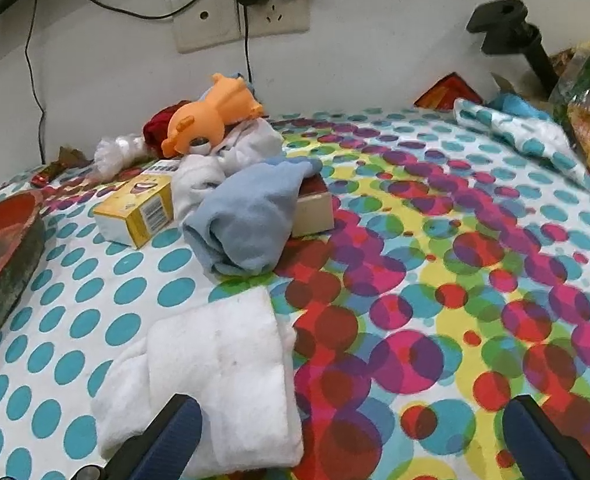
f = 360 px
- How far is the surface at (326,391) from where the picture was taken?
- approx. 5.5 inches
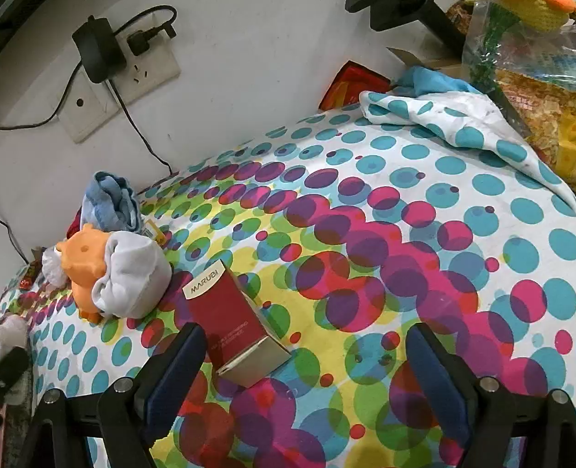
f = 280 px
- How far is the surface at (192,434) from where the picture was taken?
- approx. 4.5 inches
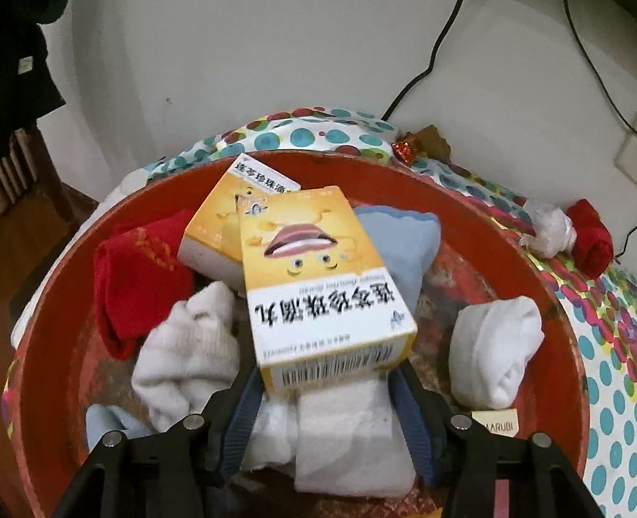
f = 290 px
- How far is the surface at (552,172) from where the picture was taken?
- approx. 10.4 inches
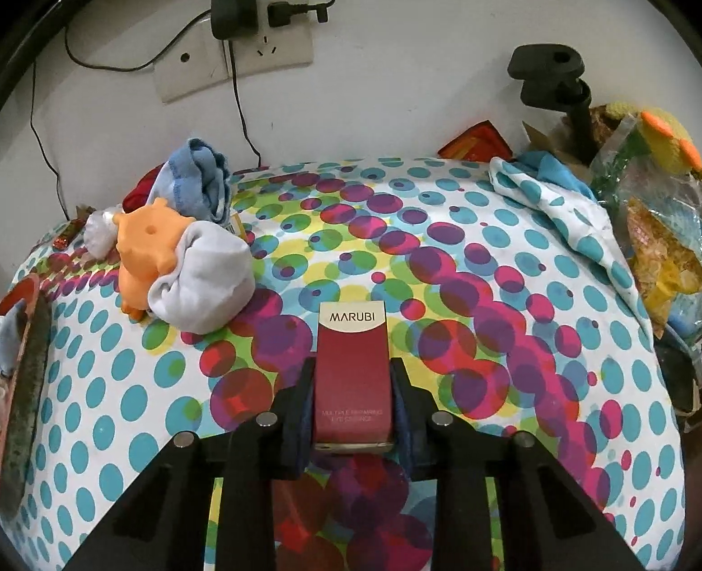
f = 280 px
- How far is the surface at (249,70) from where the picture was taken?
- approx. 8.0 inches
